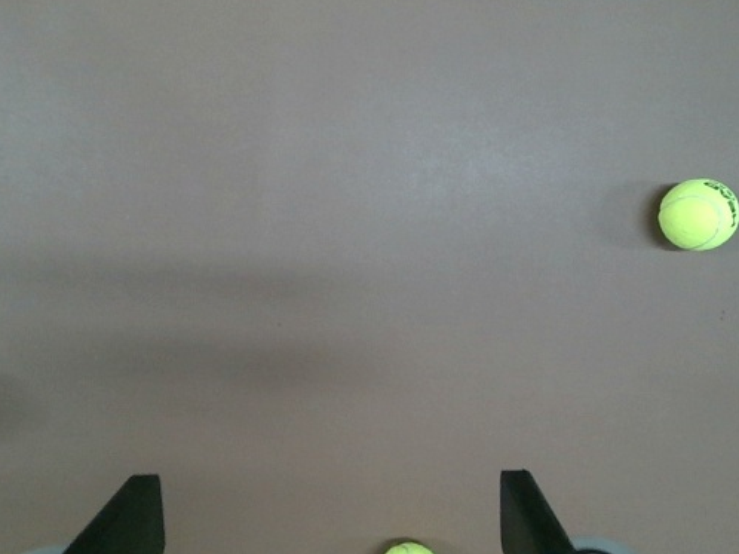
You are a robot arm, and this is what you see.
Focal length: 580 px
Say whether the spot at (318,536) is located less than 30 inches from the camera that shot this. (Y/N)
Y
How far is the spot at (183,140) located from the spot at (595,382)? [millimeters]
roughly 473 millimeters
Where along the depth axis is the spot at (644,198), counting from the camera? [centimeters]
roughly 55.5 centimeters
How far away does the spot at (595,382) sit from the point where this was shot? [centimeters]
roughly 58.1 centimeters
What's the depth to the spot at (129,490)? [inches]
roughly 5.5 inches
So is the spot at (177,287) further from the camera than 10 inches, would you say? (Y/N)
Y
